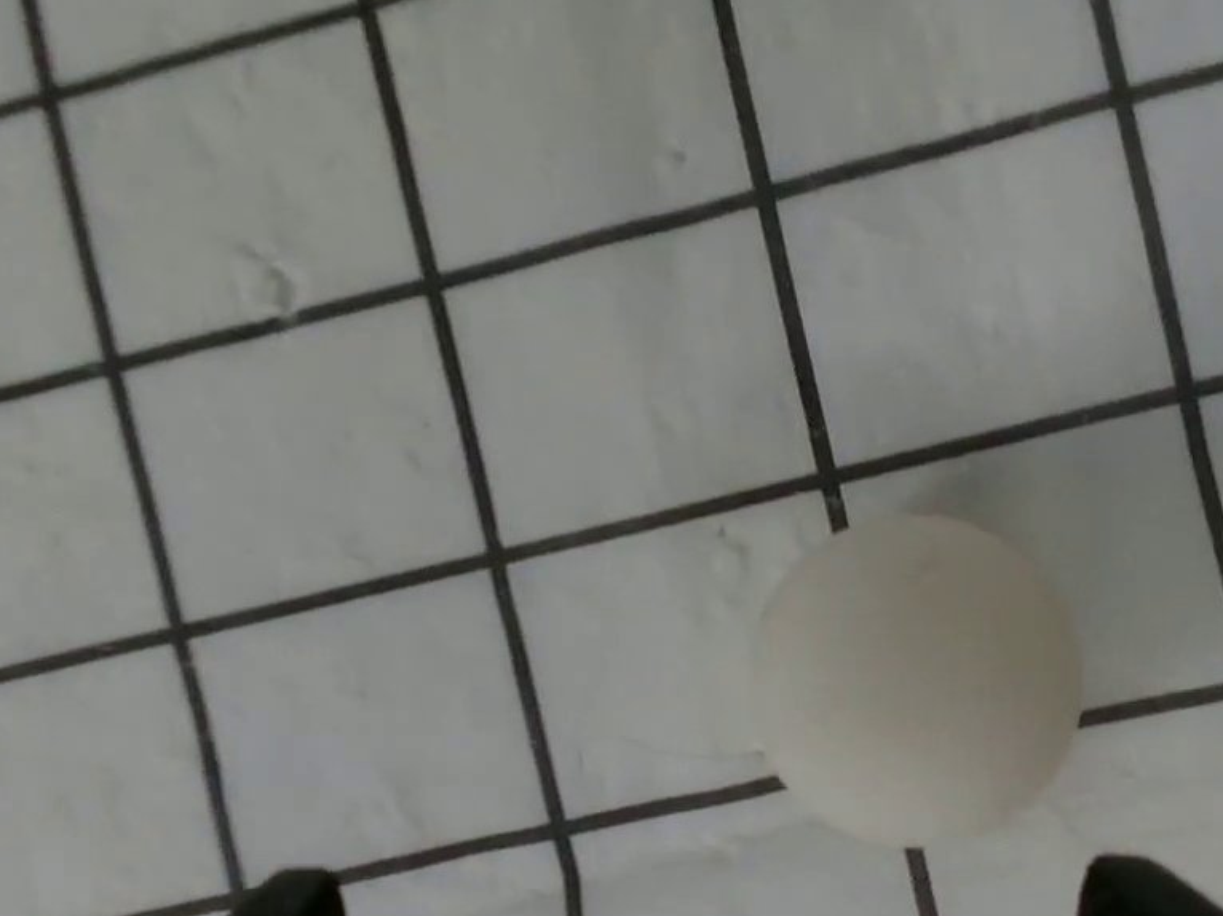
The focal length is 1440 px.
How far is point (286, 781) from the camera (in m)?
0.221
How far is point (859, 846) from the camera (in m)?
0.209
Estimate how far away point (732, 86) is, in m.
0.211
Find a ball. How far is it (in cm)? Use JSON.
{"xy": [914, 643], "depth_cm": 19.8}
